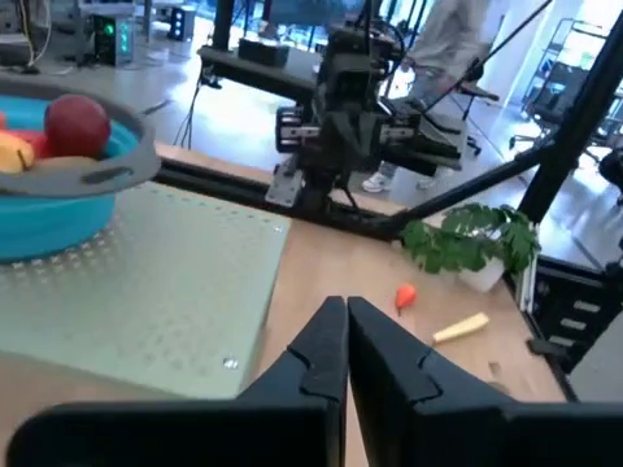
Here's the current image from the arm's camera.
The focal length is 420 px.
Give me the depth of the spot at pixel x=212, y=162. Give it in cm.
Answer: Around 87.5 cm
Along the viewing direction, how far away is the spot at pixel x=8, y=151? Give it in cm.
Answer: Around 26.7 cm
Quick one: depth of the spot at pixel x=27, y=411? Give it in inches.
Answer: Around 13.6 in
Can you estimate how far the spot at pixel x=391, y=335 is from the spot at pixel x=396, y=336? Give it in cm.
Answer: Around 0.1 cm
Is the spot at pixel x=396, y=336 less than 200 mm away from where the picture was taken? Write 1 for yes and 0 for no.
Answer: 1
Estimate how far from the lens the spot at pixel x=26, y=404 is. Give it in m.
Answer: Around 0.352 m
